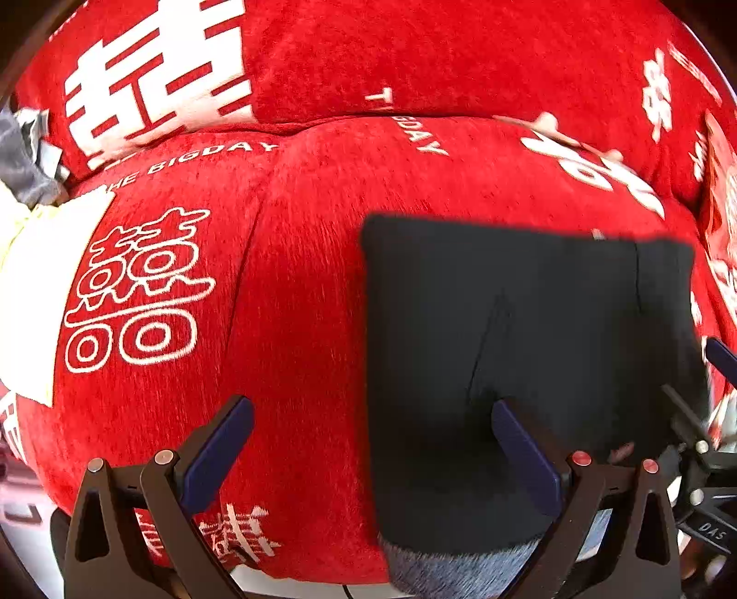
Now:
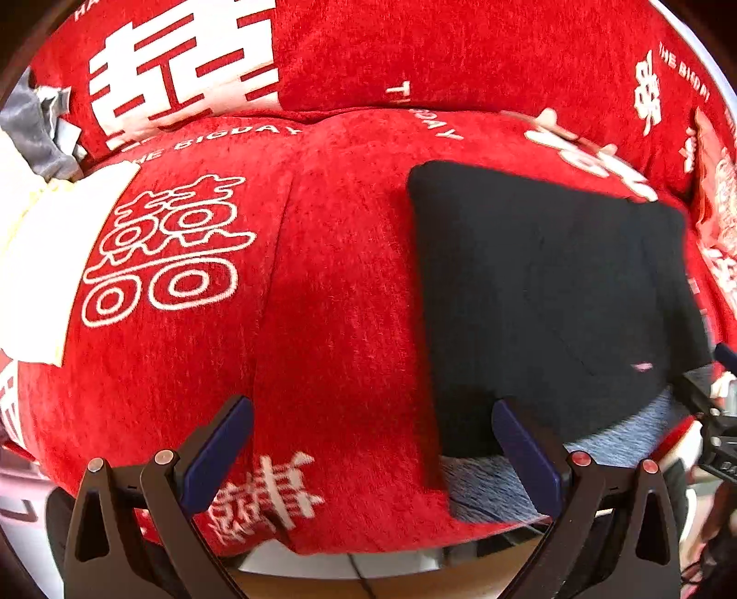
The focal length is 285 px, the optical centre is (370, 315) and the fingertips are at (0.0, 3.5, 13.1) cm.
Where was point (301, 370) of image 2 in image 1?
[260, 429]
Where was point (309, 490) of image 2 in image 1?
[267, 536]
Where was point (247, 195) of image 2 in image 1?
[210, 232]
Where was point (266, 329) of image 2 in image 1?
[225, 384]
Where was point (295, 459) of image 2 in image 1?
[253, 511]
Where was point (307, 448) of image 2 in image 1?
[263, 503]
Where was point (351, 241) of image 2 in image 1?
[306, 296]
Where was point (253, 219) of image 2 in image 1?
[214, 262]
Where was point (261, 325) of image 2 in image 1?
[220, 380]
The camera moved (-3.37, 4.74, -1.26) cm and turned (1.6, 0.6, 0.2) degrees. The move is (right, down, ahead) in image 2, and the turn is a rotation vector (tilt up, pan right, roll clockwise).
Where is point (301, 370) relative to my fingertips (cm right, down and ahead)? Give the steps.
Same point in image 1: (260, 429)
Lens distortion: too large to triangulate
Depth by eye ≈ 17.3 cm
Right of the camera ≈ -4.3 cm
Down from the camera ≈ 3.5 cm
Offset = (right, down, depth) - fingertips = (-4.3, 3.5, 17.3) - (0.0, 3.5, 13.1) = (-4.3, 0.0, 4.2) cm
Between the fingers? no
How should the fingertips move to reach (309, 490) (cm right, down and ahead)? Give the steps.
Same point in image 1: (267, 536)
Lens distortion: too large to triangulate
Depth by eye ≈ 15.0 cm
Right of the camera ≈ -3.8 cm
Down from the camera ≈ 10.8 cm
Offset = (right, down, depth) - fingertips = (-3.8, 10.8, 15.0) - (0.0, 3.5, 13.1) = (-3.8, 7.3, 1.9) cm
Between the fingers? no
